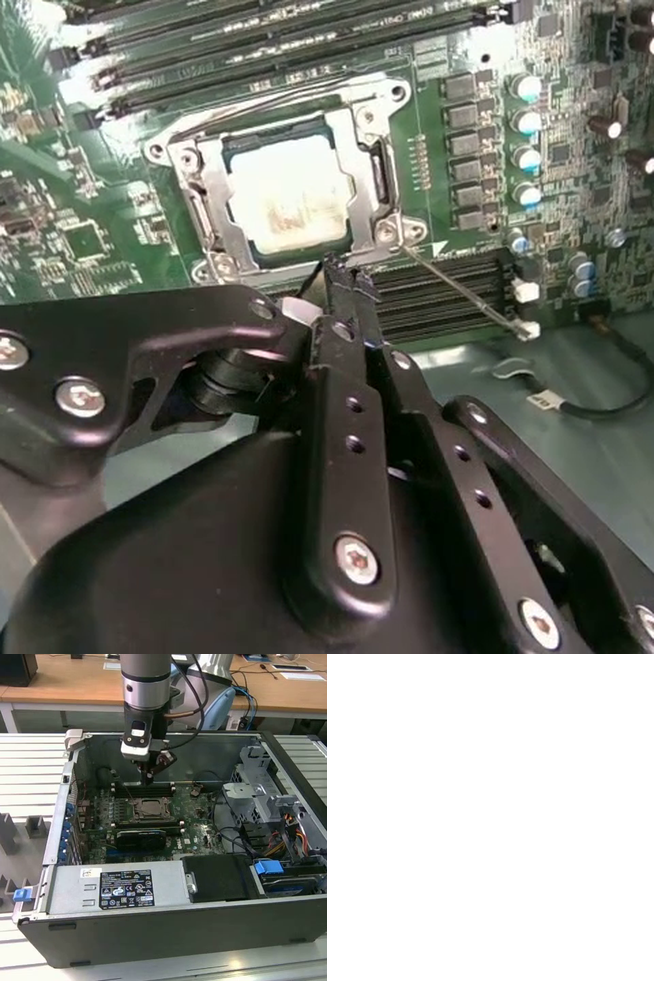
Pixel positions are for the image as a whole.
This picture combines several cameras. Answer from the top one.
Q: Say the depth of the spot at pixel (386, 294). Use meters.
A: 0.243 meters
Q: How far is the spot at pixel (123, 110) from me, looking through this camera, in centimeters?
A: 19.6 centimeters
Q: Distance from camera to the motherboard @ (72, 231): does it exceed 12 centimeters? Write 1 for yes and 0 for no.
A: 1
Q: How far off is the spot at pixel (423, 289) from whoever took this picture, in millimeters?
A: 242 millimeters
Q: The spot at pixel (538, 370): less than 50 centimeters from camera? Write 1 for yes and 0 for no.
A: 1
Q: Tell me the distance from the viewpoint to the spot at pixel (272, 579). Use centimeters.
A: 6.3 centimeters
